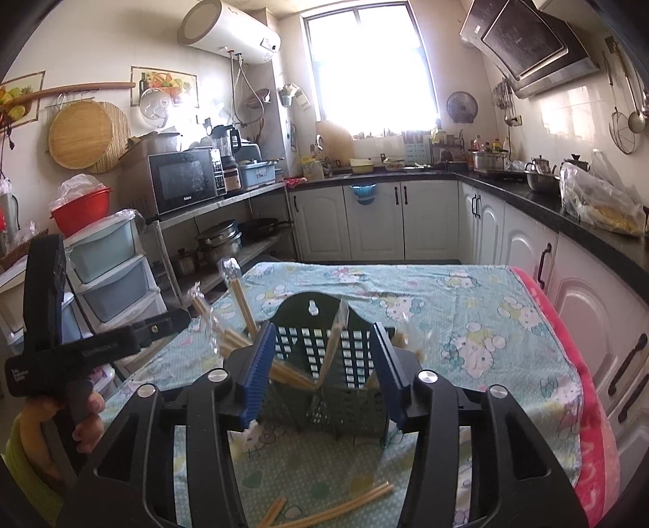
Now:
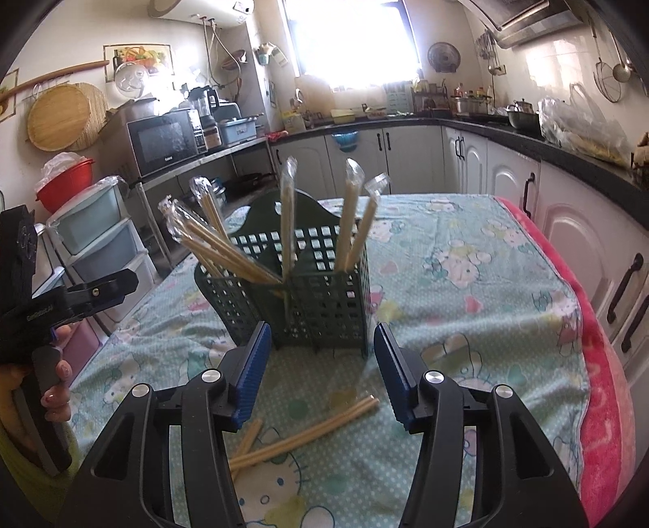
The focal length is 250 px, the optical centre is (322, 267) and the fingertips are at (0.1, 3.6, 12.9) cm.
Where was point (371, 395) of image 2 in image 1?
[386, 481]
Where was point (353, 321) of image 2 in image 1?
[377, 415]
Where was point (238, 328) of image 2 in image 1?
[262, 410]
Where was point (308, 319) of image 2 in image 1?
[332, 408]
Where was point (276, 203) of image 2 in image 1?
[310, 302]
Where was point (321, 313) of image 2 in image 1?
[346, 404]
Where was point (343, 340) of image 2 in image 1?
[364, 431]
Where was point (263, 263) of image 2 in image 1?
[294, 363]
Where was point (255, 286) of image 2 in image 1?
[286, 387]
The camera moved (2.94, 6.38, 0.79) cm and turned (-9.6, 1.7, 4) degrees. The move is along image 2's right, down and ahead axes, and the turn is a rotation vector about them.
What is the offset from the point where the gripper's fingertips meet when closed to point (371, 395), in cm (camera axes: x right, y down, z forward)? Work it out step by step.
Same point in image 1: (386, 481)
Lens distortion: too large to triangulate
Estimated depth ≈ 20.8 cm
Right of the camera ≈ 4.5 cm
Down from the camera ≈ 11.9 cm
Offset = (right, down, depth) − fingertips = (4.5, 11.9, 20.8) − (0.1, 3.6, 12.9) = (4.4, 8.3, 7.9) cm
Between the fingers? no
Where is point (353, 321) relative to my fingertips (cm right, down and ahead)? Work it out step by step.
Same point in image 1: (377, 415)
Lens distortion: too large to triangulate
Estimated depth ≈ 23.5 cm
Right of the camera ≈ 3.0 cm
Down from the camera ≈ 5.2 cm
Offset = (right, down, depth) − fingertips = (3.0, 5.2, 23.5) − (0.1, 3.6, 12.9) = (2.9, 1.6, 10.6) cm
Between the fingers? no
